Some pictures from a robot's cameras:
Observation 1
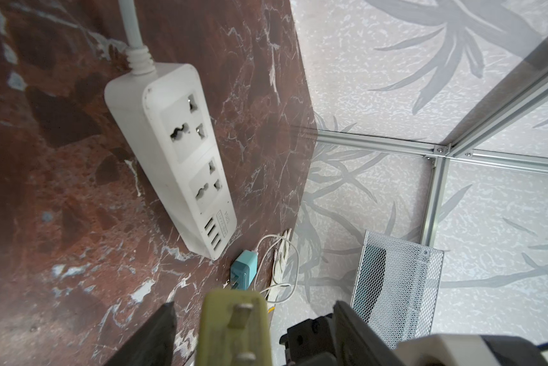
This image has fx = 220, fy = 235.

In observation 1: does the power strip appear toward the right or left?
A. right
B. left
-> B.
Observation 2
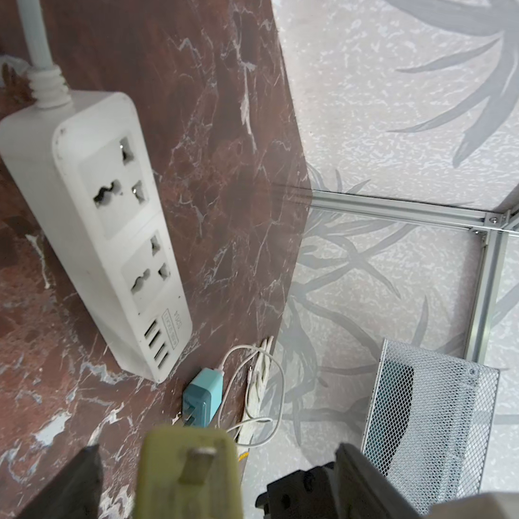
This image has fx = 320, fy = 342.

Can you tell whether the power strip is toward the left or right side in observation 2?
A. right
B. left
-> B.
